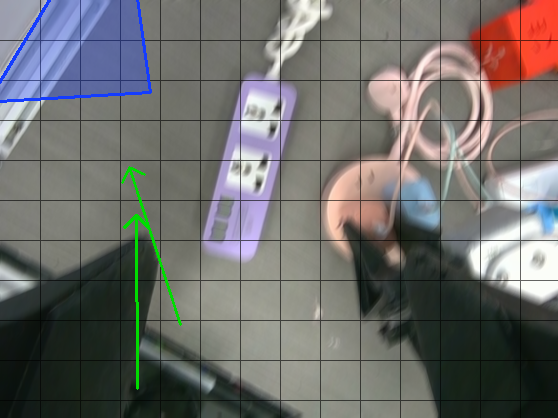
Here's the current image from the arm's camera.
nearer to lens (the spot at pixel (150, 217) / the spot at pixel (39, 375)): the spot at pixel (39, 375)
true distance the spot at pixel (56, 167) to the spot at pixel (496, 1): 45.3 centimeters
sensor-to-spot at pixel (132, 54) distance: 37.3 centimeters
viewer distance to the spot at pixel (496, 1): 40.1 centimeters
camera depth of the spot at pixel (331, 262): 41.1 centimeters
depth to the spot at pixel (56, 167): 37.6 centimeters
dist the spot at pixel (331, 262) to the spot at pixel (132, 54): 27.0 centimeters
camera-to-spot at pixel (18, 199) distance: 37.6 centimeters
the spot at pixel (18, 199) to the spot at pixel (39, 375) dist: 35.5 centimeters
